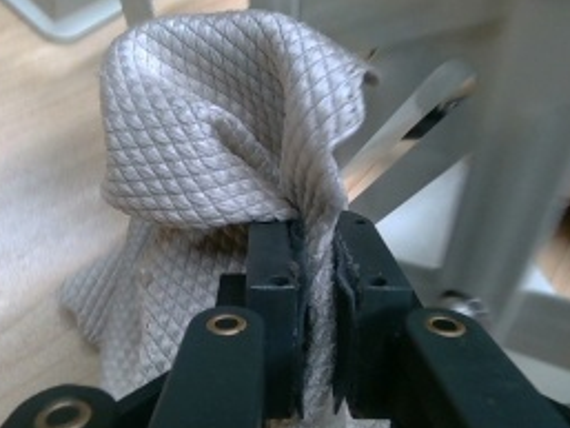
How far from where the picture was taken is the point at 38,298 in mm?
151

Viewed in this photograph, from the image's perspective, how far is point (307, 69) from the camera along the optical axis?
0.093 m

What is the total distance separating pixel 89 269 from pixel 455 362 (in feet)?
0.429

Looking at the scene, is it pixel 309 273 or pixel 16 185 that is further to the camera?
pixel 16 185

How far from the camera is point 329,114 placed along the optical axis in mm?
91

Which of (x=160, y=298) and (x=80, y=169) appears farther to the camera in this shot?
(x=80, y=169)

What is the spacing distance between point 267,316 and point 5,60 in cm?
16.4

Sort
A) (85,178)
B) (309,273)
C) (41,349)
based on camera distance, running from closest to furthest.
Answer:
(309,273) < (41,349) < (85,178)

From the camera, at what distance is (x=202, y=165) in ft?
0.322

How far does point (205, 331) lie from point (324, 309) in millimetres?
27

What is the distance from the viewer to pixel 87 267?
0.527ft

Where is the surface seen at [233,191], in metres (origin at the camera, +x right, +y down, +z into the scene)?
(-0.011, -0.005, 0.099)

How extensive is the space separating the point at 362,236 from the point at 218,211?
29 mm

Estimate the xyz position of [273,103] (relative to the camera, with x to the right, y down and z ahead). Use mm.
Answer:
(-3, -24, 105)

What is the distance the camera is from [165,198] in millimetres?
99

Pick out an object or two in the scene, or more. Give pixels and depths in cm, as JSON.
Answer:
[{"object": "grey quilted cloth", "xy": [222, 123], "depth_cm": 10.1}]

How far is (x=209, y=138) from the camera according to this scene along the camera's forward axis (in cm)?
9.9

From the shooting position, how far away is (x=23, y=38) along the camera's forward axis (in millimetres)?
185
